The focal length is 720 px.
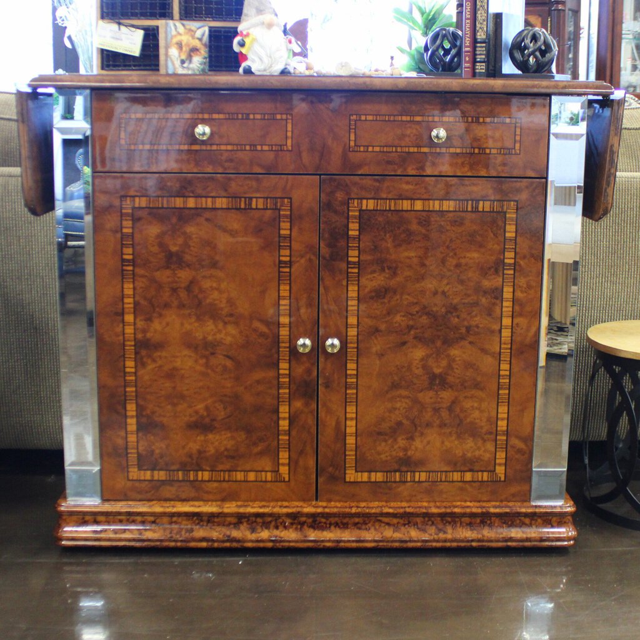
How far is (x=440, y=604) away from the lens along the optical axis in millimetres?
1310

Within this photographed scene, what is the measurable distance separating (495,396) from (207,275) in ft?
2.06

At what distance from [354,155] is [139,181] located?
1.36ft

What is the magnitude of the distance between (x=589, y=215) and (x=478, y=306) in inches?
12.3

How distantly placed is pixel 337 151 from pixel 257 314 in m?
0.35

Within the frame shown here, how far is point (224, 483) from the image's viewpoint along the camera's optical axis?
58.4 inches

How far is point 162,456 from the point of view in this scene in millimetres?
1474

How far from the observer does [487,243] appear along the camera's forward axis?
56.0 inches

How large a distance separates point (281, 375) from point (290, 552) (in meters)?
0.37

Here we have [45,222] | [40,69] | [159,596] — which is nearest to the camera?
[159,596]

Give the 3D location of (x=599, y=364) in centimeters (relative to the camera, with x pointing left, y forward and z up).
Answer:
(-67, 172, -10)

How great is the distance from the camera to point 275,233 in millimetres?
1410

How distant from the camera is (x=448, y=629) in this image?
1.24 m

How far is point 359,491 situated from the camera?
149cm

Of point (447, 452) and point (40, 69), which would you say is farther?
point (40, 69)

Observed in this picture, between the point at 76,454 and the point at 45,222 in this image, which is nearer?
the point at 76,454

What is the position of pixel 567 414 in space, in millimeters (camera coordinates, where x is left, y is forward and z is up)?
(-507, 1481, -194)

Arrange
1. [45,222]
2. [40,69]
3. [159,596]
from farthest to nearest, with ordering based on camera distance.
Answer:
[40,69] → [45,222] → [159,596]

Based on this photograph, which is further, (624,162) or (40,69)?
(40,69)

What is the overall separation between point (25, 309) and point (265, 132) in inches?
34.6

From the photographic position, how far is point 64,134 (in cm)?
138

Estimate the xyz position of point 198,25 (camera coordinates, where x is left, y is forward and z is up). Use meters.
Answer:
(0.25, 1.46, 0.60)

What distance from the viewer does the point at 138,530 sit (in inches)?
58.3
